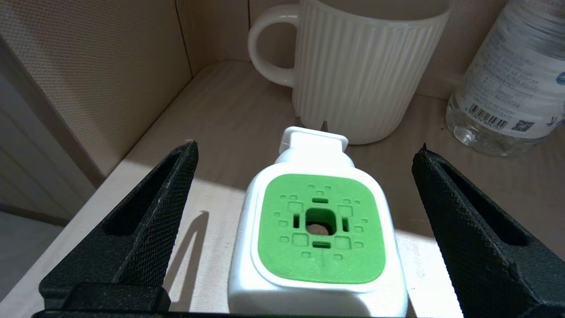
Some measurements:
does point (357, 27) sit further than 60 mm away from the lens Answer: Yes.
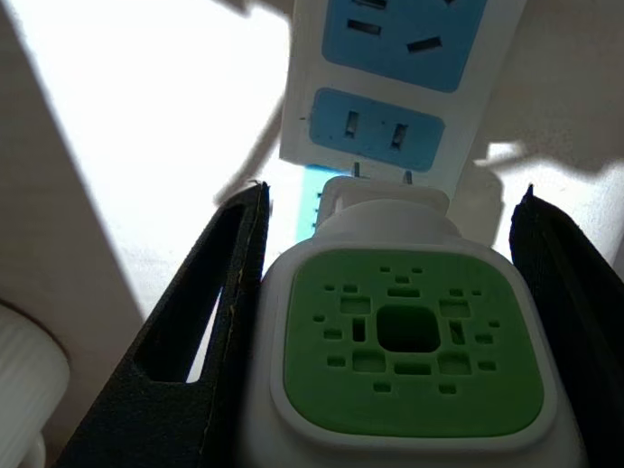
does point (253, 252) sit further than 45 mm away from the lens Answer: Yes.
